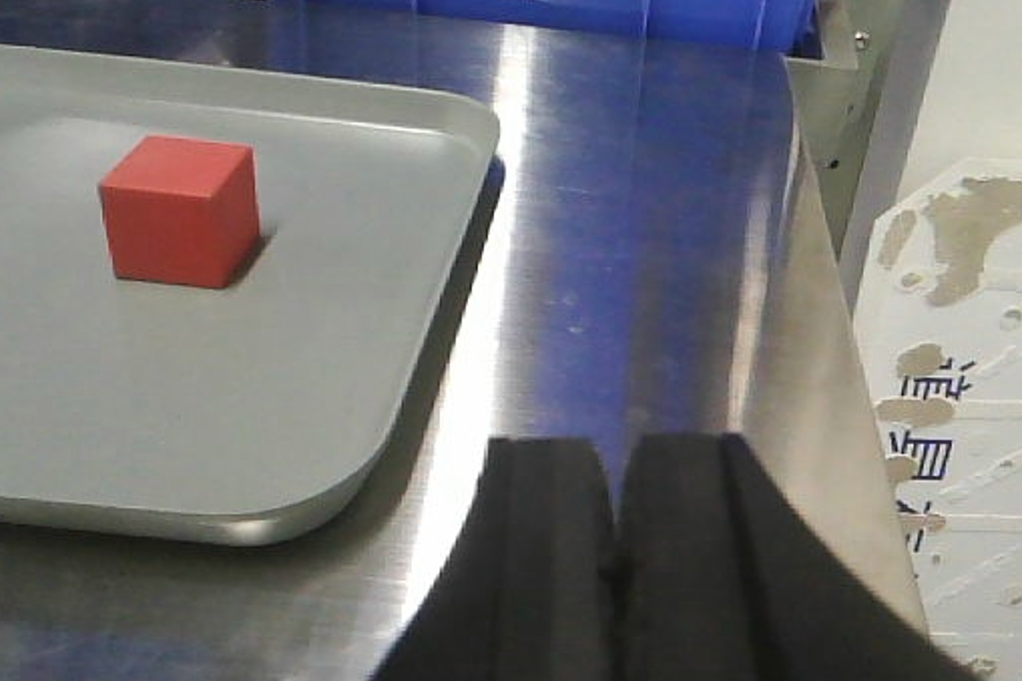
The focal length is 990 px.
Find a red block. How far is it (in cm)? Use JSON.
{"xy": [179, 197], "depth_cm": 30.6}
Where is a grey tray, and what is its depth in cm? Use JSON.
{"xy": [143, 408], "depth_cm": 28.0}
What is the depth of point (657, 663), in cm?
7.6
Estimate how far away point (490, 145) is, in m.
0.418
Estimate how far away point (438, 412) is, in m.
0.293
